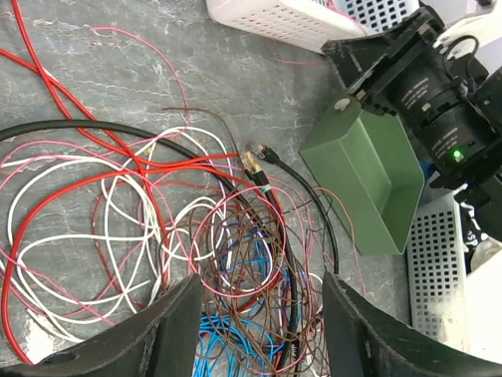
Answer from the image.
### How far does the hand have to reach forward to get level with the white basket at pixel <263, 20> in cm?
31.4 centimeters

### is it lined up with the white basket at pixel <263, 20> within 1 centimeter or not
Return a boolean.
false

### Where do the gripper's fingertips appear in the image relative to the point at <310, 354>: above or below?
above

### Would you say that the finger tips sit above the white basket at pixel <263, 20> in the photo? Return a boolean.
false

